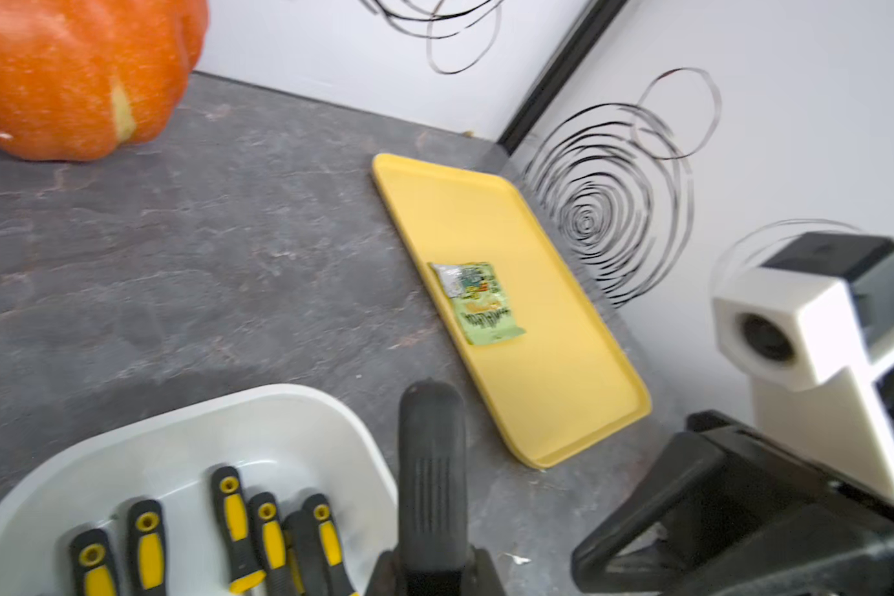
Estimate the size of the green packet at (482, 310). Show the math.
Physical size ≈ 9.1 cm
Opposite edges: (460, 264), (498, 341)
Size in pixels = √((498 − 460)² + (341 − 264)²) = 86 px
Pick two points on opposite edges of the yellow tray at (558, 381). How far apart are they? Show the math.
Physical size ≈ 37.9 cm
Opposite edges: (438, 165), (592, 444)
Size in pixels = √((592 − 438)² + (444 − 165)²) = 319 px
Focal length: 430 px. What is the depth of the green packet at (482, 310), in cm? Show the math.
Distance = focal length × physical size ÷ size in pixels = 430 × 9.1 ÷ 86 = 45.5 cm
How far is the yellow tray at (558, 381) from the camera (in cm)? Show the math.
Distance = focal length × physical size ÷ size in pixels = 430 × 37.9 ÷ 319 = 51.1 cm
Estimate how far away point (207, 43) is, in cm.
46.6
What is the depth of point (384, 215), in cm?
48.4
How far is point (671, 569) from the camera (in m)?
0.189
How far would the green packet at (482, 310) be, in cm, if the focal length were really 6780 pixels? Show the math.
Distance = focal length × physical size ÷ size in pixels = 6780 × 9.1 ÷ 86 = 717.4 cm
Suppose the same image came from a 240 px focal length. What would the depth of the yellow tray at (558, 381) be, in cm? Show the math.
Distance = focal length × physical size ÷ size in pixels = 240 × 37.9 ÷ 319 = 28.5 cm
